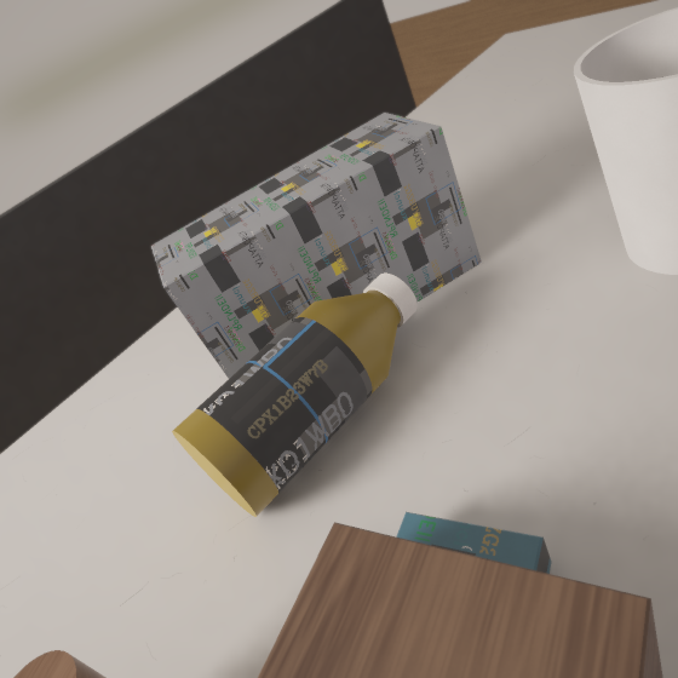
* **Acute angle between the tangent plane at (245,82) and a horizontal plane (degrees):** 90
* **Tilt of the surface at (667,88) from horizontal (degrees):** 83
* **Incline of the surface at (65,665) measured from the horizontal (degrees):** 0
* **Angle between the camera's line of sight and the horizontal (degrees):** 34
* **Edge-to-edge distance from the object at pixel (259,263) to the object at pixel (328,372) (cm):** 0.8
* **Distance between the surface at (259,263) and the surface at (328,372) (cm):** 8.1
